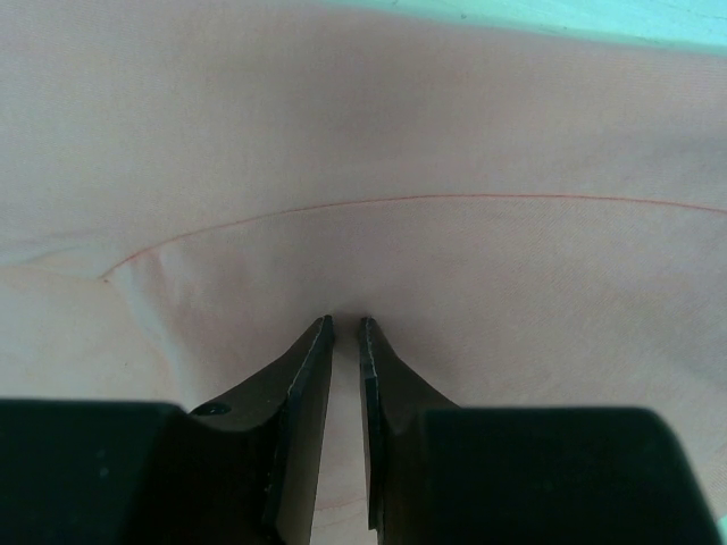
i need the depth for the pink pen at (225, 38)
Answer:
I can't answer that: there isn't a pink pen in the photo.
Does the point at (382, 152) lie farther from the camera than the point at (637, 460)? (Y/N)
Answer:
Y
